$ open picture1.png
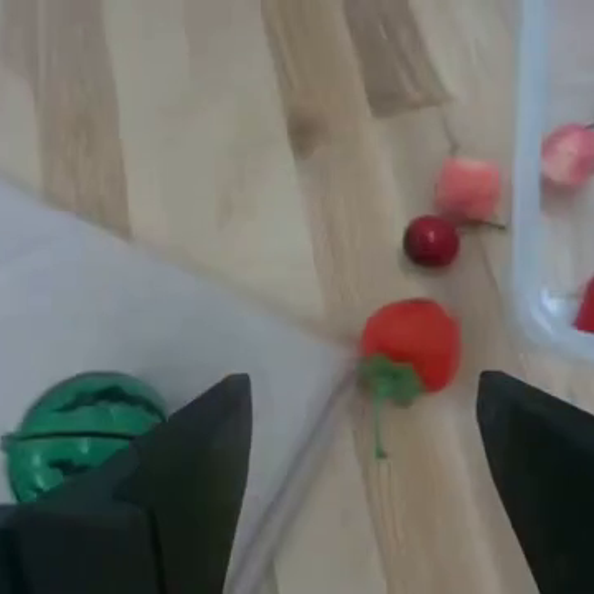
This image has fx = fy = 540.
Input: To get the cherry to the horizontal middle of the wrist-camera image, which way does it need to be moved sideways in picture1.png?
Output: left
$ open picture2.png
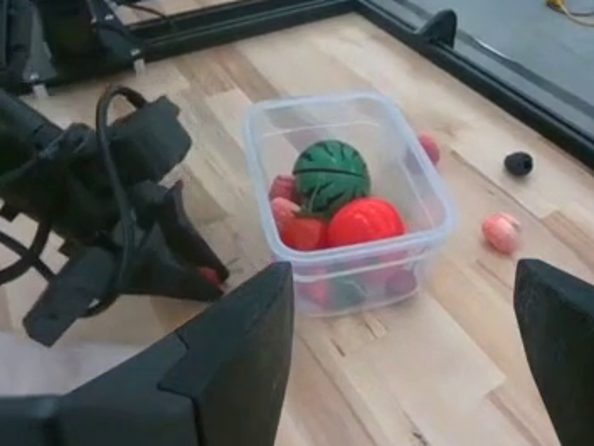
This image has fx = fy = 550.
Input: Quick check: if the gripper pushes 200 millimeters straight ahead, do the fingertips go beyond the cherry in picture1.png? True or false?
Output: true
